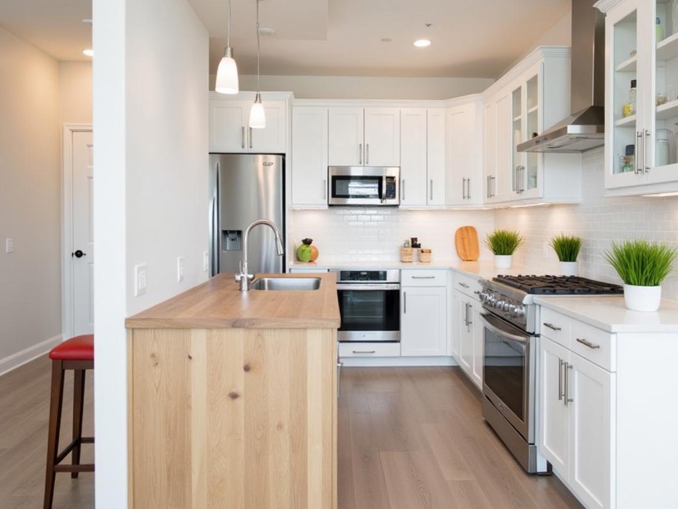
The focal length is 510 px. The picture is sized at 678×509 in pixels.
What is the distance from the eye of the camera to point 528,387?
2661 mm

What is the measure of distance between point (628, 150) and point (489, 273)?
1631 mm

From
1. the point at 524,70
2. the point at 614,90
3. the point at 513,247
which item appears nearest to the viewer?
the point at 614,90

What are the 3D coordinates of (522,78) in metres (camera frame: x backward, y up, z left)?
(-3.58, 1.27, -1.32)

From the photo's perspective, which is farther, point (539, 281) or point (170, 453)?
point (539, 281)

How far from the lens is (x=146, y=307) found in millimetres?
2175

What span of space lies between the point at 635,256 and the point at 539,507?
4.01ft

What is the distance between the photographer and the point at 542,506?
2392 mm

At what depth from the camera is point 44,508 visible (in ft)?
7.71

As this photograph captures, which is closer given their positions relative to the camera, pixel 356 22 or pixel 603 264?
pixel 603 264

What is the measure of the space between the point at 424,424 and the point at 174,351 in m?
1.92

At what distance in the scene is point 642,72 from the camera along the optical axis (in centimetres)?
216

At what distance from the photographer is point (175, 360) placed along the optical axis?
1983mm

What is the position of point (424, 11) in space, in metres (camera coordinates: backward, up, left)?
(-3.53, 1.74, -0.61)

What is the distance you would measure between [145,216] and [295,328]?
0.82m

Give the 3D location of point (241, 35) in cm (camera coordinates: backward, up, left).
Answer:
(-330, 145, 65)

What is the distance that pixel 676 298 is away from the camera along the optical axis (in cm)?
249

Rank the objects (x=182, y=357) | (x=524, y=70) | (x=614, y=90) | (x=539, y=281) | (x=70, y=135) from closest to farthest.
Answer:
(x=182, y=357) < (x=614, y=90) < (x=539, y=281) < (x=524, y=70) < (x=70, y=135)

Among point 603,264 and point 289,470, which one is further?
point 603,264

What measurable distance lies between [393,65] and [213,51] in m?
1.69

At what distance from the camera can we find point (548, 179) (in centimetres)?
339

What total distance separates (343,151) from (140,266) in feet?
9.79

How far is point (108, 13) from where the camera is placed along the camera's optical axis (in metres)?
1.89
